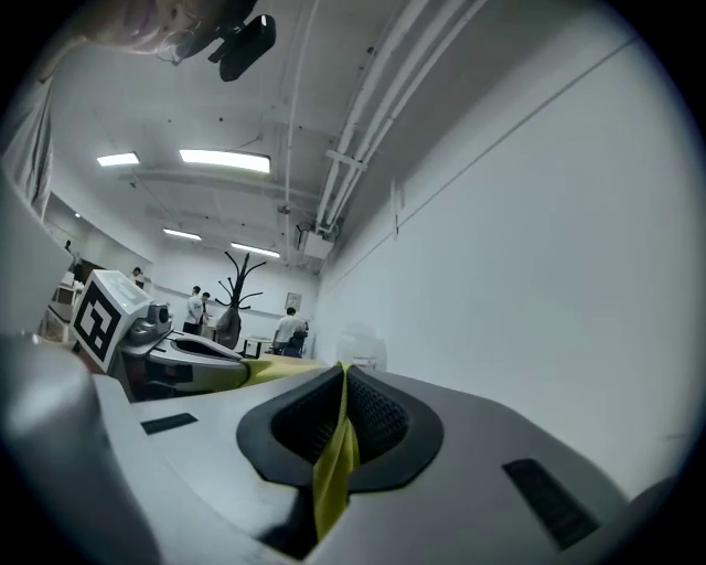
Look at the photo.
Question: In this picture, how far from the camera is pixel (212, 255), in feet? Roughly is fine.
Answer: Depth: 13 feet.

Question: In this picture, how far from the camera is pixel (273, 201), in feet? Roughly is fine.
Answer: Depth: 9 feet.

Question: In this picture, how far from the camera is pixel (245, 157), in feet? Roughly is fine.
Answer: Depth: 4 feet.

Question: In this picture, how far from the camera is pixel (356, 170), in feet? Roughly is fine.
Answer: Depth: 5 feet.

